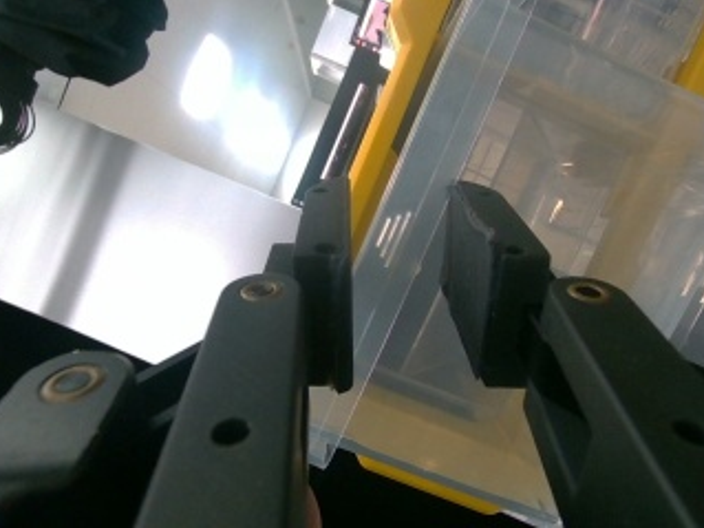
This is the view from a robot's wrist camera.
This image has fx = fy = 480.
How far away from the viewer does the spot at column 678, row 100 sit?
0.10 m

The spot at column 122, row 177: more than 3.9 m from the lens or not? (Y/N)
N

depth from camera for the spot at column 199, row 122
1.90 m

Looking at this photo, what's the depth of the spot at column 62, row 51?
1.32 m

